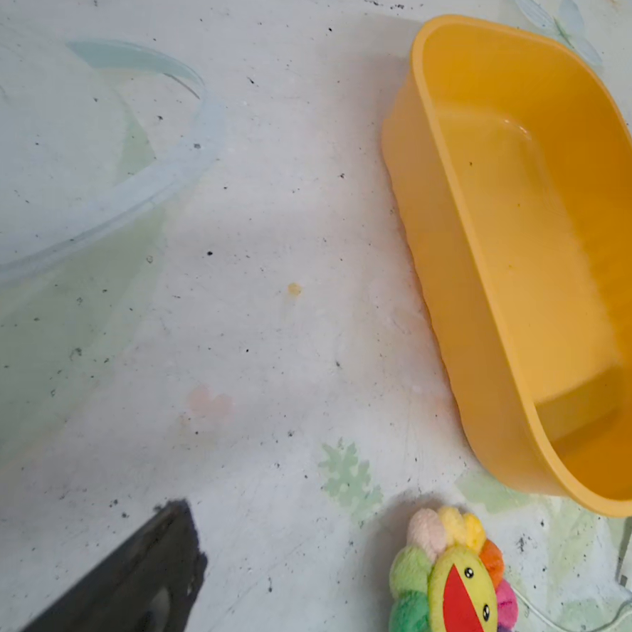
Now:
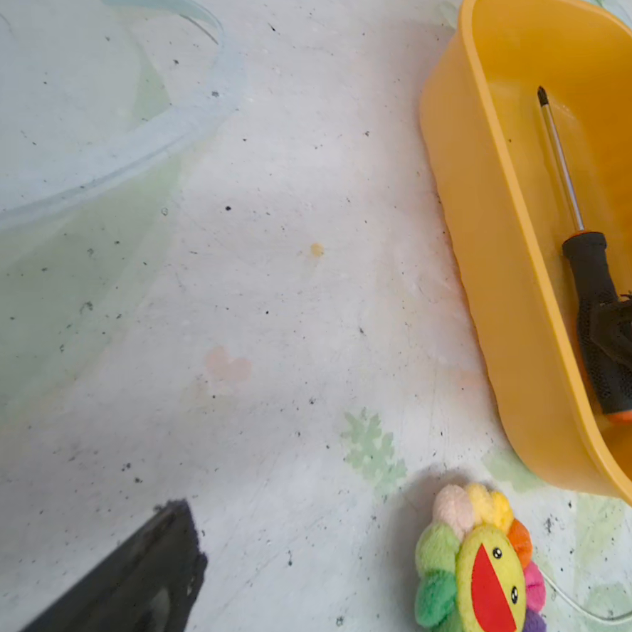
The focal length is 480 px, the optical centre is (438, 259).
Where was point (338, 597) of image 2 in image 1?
[316, 621]
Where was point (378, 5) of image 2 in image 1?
[352, 53]
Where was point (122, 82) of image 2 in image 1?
[109, 139]
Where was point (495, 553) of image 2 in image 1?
[467, 572]
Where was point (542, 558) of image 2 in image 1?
[515, 576]
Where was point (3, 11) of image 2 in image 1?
out of view
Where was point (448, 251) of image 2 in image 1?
[421, 284]
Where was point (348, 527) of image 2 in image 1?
[326, 553]
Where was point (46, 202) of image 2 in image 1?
[38, 256]
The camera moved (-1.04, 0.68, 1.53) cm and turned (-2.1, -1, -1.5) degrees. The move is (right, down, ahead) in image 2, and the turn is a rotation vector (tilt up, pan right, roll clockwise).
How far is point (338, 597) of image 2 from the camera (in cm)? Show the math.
In image 1: (316, 621)
Lens distortion: small, but non-square pixels can throw off triangulation
Estimated depth ≈ 17.5 cm
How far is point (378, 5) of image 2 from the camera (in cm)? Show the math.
In image 1: (352, 53)
Lens distortion: small, but non-square pixels can throw off triangulation
Estimated depth ≈ 28.6 cm
